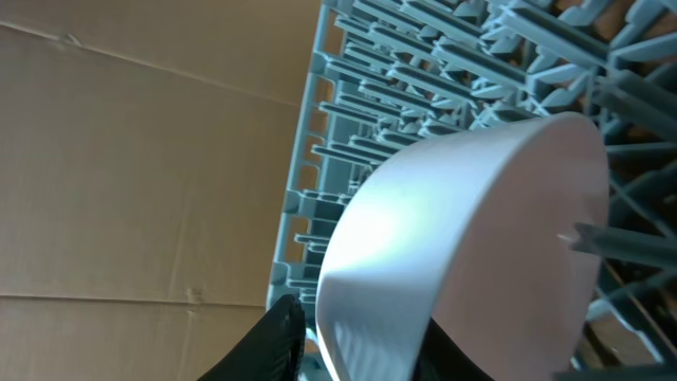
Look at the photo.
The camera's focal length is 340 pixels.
Pick the farther one: point <316, 223> or point <543, 352>. point <316, 223>
Pick the farther one: point <483, 348> or point <35, 325>. point <35, 325>
Pick the farther one: point <255, 116> or point <580, 268>. point <255, 116>
Please tell me the depth of point <513, 255> as seen from the camera. (in mm) Just the number. 134
Kindly provide the distance between point <35, 325> and point <543, 352>. (in mm) Just the number. 671
What's the 3D distance point <483, 348> to point <580, 268> in mm? Just the number. 53
